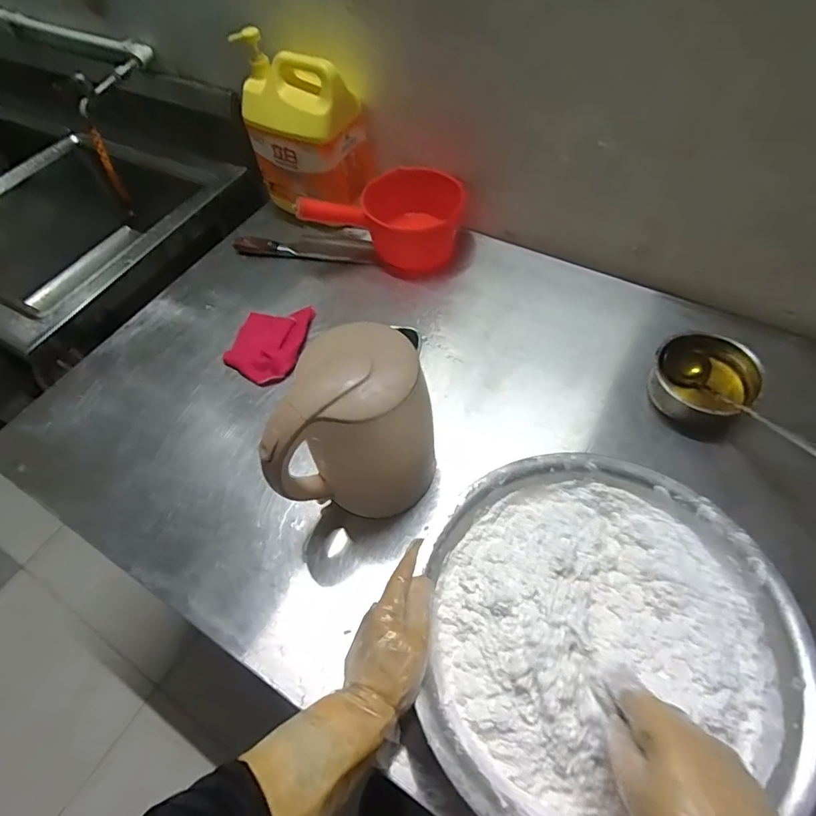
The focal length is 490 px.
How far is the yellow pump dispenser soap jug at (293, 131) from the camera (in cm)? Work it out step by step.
Edge pixels: (247, 26), (294, 215)
Physical size: about 35.0 cm
Size in pixels = sqrt((294 - 247)^2 + (215 - 26)^2) = 195 px
Depth = focal length * physical size / size in pixels = 490 * 35.0 / 195 = 87.9 cm
